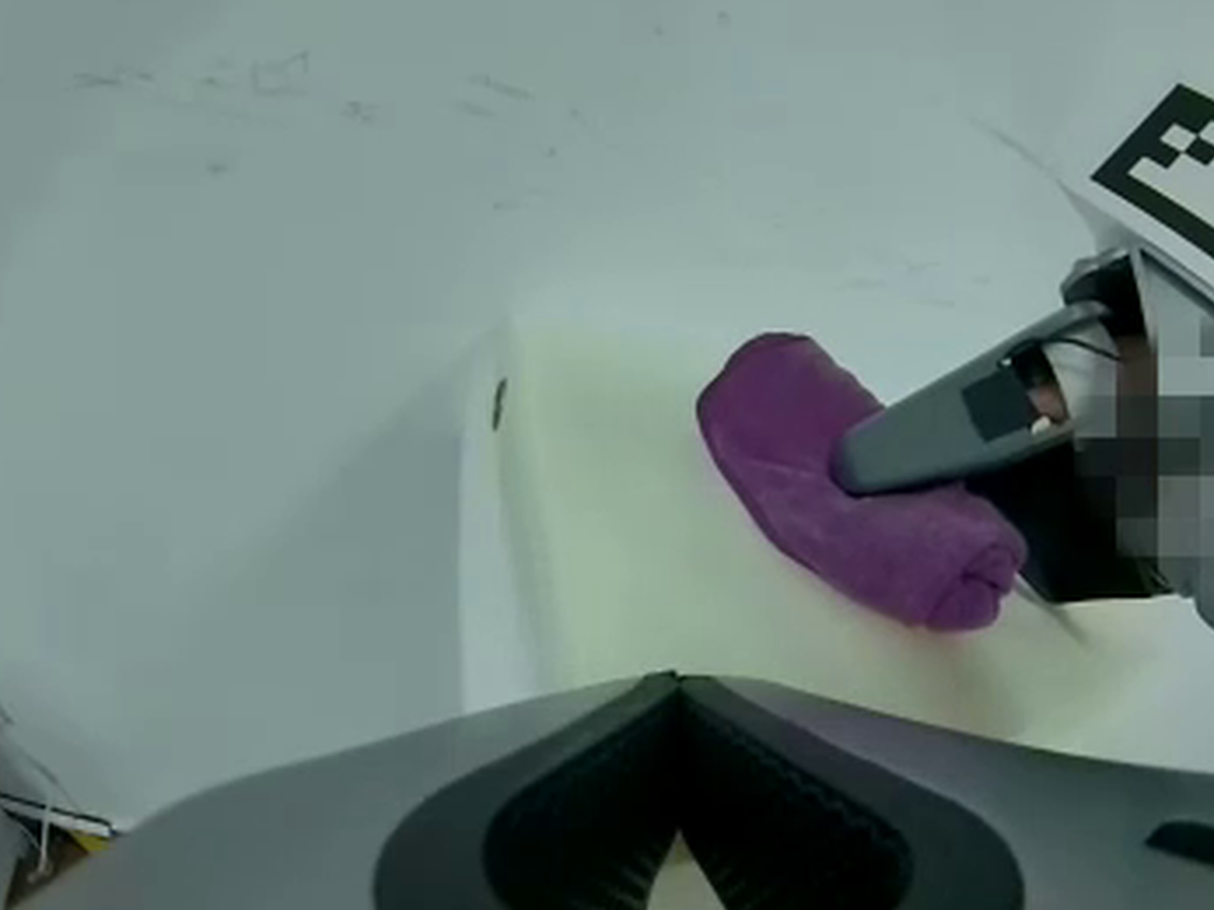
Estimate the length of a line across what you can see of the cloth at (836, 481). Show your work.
Real size ≈ 14.3 cm
Edge pixels: (723, 376), (989, 624)
Size in pixels = √((989 - 723)² + (624 - 376)²) = 364 px
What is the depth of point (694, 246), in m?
0.367
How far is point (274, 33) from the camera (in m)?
0.216
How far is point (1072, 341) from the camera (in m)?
0.140
